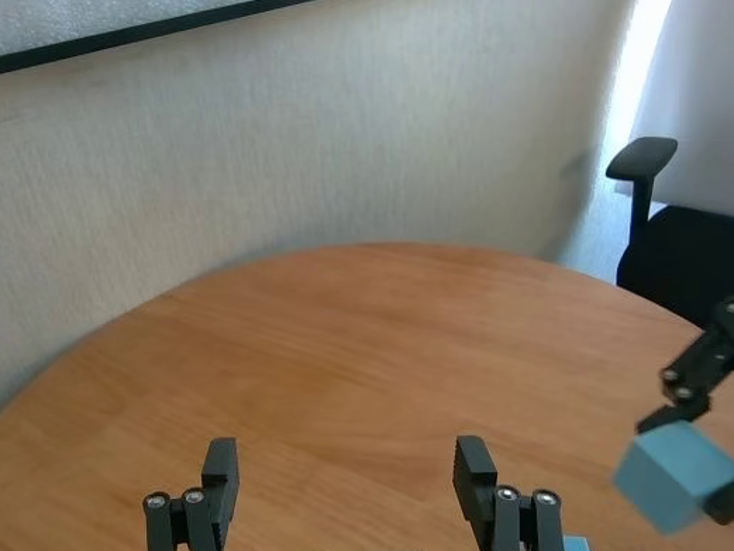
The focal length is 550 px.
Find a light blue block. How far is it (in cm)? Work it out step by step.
Location: (674, 467)
Endpoints: (637, 508), (706, 437)
Apparent span = sqrt((706 - 637)^2 + (508 - 437)^2) = 99 px
Actual span ≈ 4.1 cm
Depth = focal length * actual span / apparent span = 550 * 4.1 / 99 = 22.8 cm
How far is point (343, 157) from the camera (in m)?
0.69
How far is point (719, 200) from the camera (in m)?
1.18
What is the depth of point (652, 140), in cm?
117.0
